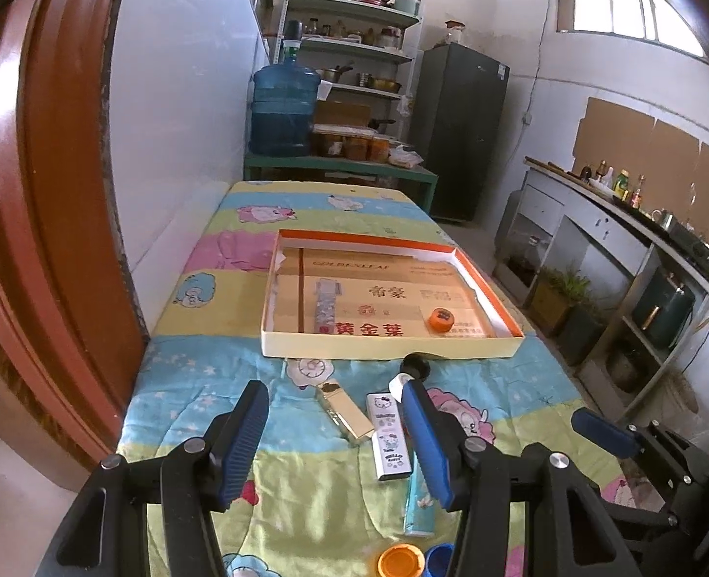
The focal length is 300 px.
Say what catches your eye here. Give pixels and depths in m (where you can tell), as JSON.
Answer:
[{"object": "dark fridge", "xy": [462, 133], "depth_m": 1.951}, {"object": "long patterned packet", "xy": [326, 305], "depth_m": 0.316}, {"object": "orange cap", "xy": [441, 320], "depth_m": 0.345}, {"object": "gold lighter", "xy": [345, 410], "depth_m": 0.221}, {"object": "blue water jug", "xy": [285, 112]}, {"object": "shallow cardboard box lid", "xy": [389, 351], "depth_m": 0.287}]

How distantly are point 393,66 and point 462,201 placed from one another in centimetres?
128.8

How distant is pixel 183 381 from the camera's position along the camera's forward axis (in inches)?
8.83

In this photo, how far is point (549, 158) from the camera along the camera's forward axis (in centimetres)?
167.7

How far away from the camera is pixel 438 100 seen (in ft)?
5.803

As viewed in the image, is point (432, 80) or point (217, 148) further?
point (432, 80)

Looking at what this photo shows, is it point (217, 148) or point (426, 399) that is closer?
point (426, 399)

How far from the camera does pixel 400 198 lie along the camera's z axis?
81.4 cm

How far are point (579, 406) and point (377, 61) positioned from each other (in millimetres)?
2590

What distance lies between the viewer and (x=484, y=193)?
7.795 feet

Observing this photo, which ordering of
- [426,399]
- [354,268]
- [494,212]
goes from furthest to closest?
[494,212]
[354,268]
[426,399]

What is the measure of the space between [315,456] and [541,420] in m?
0.239

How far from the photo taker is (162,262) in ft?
0.967

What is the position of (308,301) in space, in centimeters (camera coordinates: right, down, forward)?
(-5.3, 1.5, 34.6)

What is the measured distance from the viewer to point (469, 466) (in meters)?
0.068

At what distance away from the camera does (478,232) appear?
2379 mm

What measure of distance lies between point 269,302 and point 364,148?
1.057m

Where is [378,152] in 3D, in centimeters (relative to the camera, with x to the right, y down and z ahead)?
(10.6, -58.2, 119.2)
